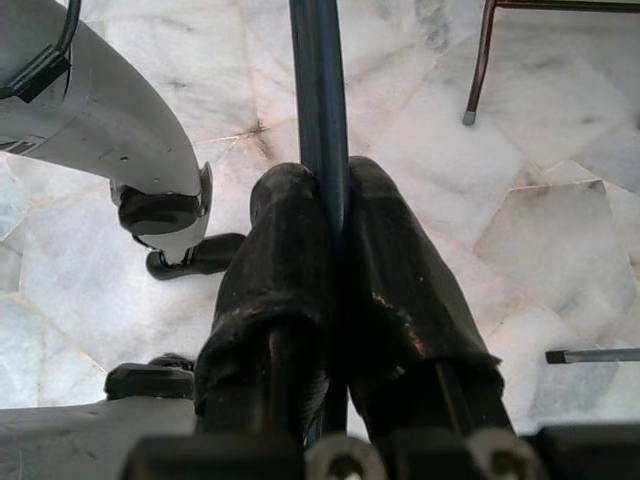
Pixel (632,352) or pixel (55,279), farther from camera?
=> Looks like pixel (55,279).
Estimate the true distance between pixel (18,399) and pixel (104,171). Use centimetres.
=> It comes to 59.8 cm.
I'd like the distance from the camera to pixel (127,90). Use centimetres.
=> Around 27.7 cm.
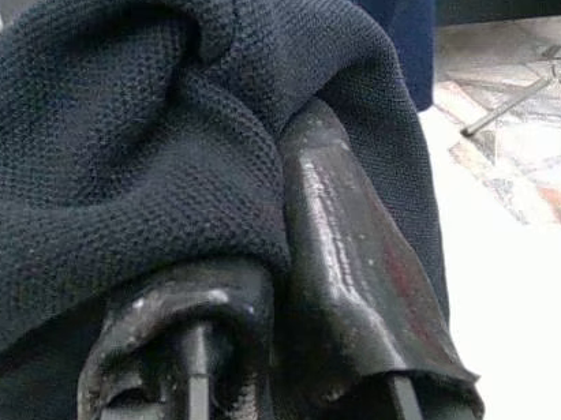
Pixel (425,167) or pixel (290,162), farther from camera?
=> Looks like pixel (425,167).
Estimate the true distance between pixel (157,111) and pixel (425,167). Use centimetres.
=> It comes to 6.8 cm.
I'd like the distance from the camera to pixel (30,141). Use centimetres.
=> Around 6.1 cm.
